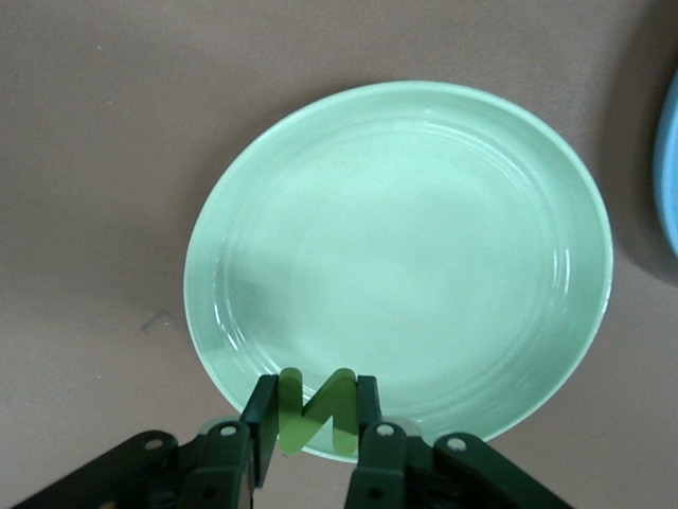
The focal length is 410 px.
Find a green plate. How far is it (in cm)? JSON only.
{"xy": [424, 244], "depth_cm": 20.6}
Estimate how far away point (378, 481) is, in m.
0.089
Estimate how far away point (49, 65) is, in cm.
17.1
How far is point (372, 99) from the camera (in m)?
0.157
